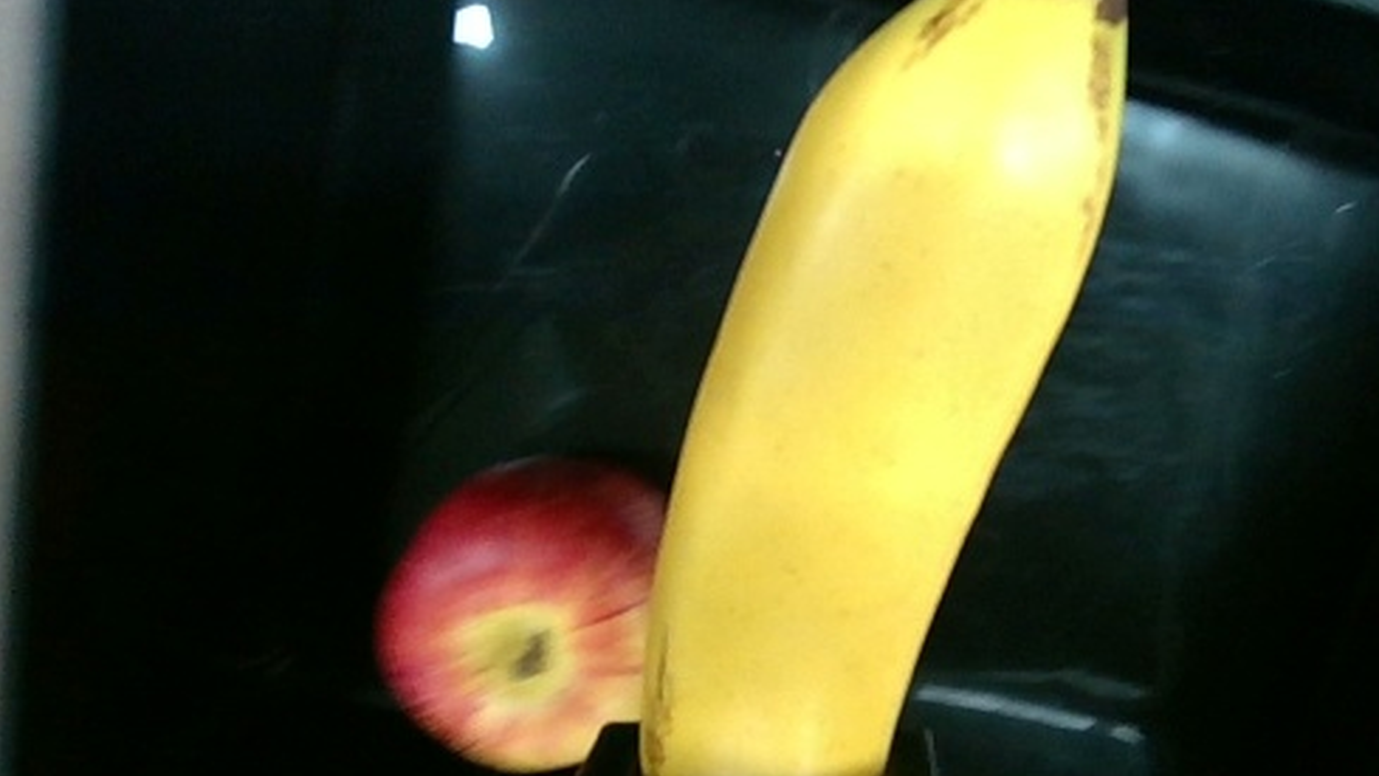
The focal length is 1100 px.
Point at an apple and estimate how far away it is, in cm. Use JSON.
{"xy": [509, 622], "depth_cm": 23.9}
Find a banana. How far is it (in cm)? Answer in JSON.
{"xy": [881, 404], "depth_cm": 11.4}
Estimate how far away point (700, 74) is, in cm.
27.6
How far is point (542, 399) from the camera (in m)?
0.30
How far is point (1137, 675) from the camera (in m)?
0.32
